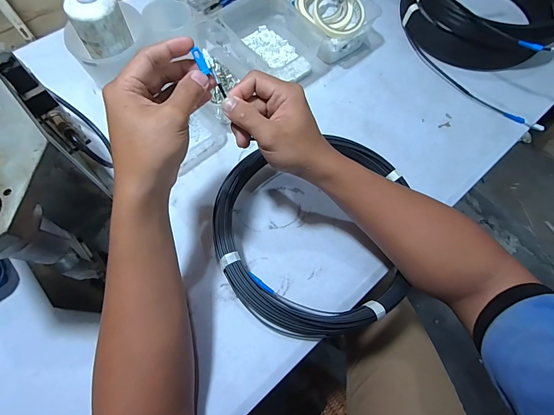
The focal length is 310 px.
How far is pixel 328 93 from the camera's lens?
0.565 meters

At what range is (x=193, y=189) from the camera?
1.593ft

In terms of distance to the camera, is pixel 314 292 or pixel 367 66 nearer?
pixel 314 292

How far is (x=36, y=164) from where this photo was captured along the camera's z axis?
0.243m

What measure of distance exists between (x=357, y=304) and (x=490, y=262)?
0.518 feet

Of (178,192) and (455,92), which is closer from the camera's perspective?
(178,192)

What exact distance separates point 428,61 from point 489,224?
2.927 feet

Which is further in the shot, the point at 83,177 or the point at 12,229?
the point at 83,177

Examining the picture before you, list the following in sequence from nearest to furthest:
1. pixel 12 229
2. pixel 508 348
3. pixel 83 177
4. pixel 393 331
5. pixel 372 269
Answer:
1. pixel 12 229
2. pixel 508 348
3. pixel 83 177
4. pixel 372 269
5. pixel 393 331

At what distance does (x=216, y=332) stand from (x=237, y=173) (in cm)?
21.1

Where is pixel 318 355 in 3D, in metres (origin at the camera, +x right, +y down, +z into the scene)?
(0.140, 0.498, 1.041)

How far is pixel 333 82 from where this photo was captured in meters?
0.572

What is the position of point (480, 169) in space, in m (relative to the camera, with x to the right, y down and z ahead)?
(0.322, -0.059, 0.493)

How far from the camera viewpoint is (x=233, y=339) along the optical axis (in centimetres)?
39.0

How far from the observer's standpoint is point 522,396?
266 millimetres

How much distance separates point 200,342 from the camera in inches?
15.31

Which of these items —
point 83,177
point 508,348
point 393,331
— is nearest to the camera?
point 508,348

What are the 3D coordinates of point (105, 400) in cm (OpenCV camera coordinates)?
(-15.2, 17.2, 27.6)

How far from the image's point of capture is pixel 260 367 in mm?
375

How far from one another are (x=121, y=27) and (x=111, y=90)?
28.8 centimetres

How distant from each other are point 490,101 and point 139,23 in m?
0.606

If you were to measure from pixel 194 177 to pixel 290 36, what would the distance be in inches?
14.13

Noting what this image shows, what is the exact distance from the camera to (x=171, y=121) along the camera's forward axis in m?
0.258
